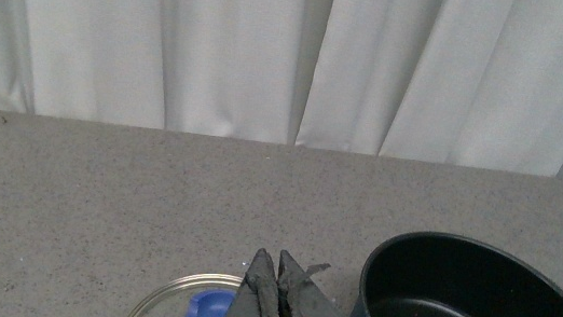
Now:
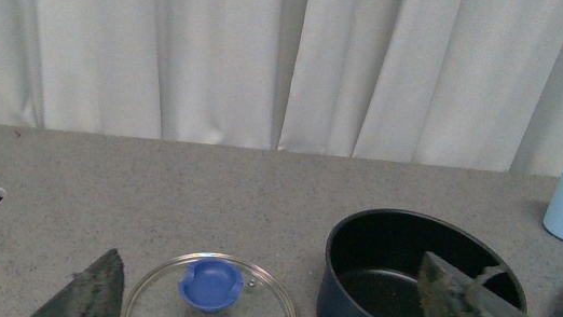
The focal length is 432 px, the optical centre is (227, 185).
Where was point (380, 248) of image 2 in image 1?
[418, 276]
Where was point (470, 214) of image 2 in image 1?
[516, 228]
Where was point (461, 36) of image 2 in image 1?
[518, 19]
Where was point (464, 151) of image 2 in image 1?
[507, 152]
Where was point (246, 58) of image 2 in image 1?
[264, 41]
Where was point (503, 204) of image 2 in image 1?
[552, 216]
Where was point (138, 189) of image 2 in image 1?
[136, 190]
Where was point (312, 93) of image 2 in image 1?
[338, 82]
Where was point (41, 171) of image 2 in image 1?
[27, 166]
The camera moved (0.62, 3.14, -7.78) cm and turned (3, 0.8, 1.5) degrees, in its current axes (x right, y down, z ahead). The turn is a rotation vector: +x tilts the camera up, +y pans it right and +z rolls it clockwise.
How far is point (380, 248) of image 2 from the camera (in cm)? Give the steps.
In image 1: (418, 276)
Lens distortion: small
With the camera's turn undone = (418, 276) rotated by (-3, -0.8, -1.5) degrees = (416, 294)
Parallax in y = 294 − 248 = 46 px
Pixels from centre = 294 − 185 = 109 px
Depth = (focal length × move down − pixels from centre × move ahead) / parallax = (432 × 3.14 − 109 × (-7.78)) / 46 = (1356.48 − (-848.02)) / 46 = 2204.5 / 46 = 47.9 cm
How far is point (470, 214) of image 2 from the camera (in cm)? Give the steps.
In image 1: (516, 228)
Lens distortion: small
With the camera's turn undone = (516, 228) rotated by (-3, -0.8, -1.5) degrees = (510, 243)
Parallax in x = 510 − 470 = 40 px
Pixels from centre = 510 − 227 = 283 px
Depth = (focal length × move right − pixels from centre × move ahead) / parallax = (432 × 0.62 − 283 × (-7.78)) / 40 = (267.84 − (-2201.74)) / 40 = 2469.58 / 40 = 61.7 cm
